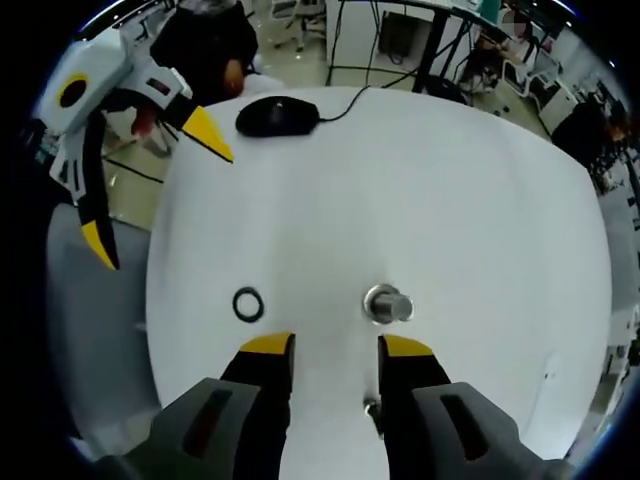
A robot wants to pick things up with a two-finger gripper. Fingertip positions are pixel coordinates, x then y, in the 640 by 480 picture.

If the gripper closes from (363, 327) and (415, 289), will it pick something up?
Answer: Yes

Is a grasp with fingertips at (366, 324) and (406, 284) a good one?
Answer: Yes

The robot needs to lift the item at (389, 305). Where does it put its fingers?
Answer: [[383, 330], [394, 281]]

